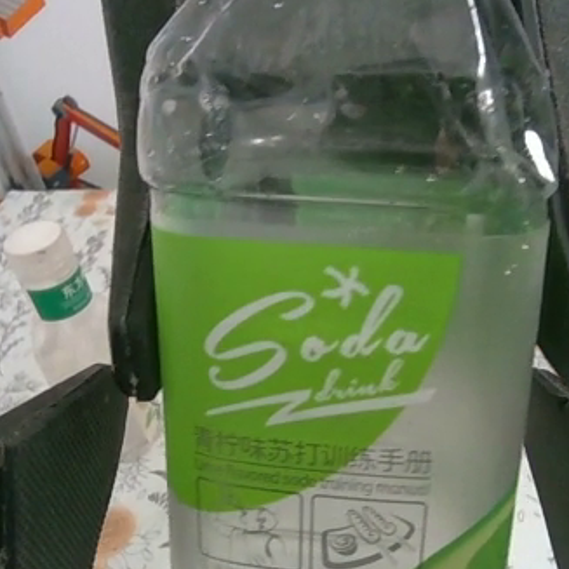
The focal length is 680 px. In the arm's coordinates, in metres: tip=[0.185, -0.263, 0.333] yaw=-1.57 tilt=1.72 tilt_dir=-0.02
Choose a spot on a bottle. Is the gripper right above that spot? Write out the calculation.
Bottle: at (345, 110)
Where the gripper would land: below the image
Error right in the image ≈ 0.014 m
Error up in the image ≈ -0.027 m, ignoring height (the point only appears above the landing spot because of the viewpoint)
Image right, in the arm's axes = (cos(yaw), sin(yaw)) = (cos(-1.57), sin(-1.57)) = (0.001, -1.000)
Image up, in the arm's axes = (-sin(yaw), cos(yaw)) = (1.000, 0.001)
Move = error right × image right + error up × image up = 0.014 × (0.001, -1.000) + (-0.027) × (1.000, 0.001) = (-0.027, -0.014) m
Goal = tip + move = (0.185, -0.263) + (-0.027, -0.014) = (0.158, -0.277) m
Distance to move = √((-0.027)² + (-0.014)²) = 0.030 m
Lined up (within 0.02 m)? 0.030 ≥ 0.02, so no
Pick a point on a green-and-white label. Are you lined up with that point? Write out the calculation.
Green-and-white label: at (60, 301)
Where the gripper would land: below the image
Error right in the image ≈ -0.199 m
Error up in the image ≈ 0.234 m
Image right, in the arm's axes = (cos(yaw), sin(yaw)) = (cos(-1.57), sin(-1.57)) = (0.001, -1.000)
Image up, in the arm's axes = (-sin(yaw), cos(yaw)) = (1.000, 0.001)
Move = error right × image right + error up × image up = -0.199 × (0.001, -1.000) + 0.234 × (1.000, 0.001) = (0.234, 0.199) m
Goal = tip + move = (0.185, -0.263) + (0.234, 0.199) = (0.419, -0.064) m
Distance to move = √(0.234² + 0.199²) = 0.307 m
Lined up (within 0.02 m)? 0.307 ≥ 0.02, so no
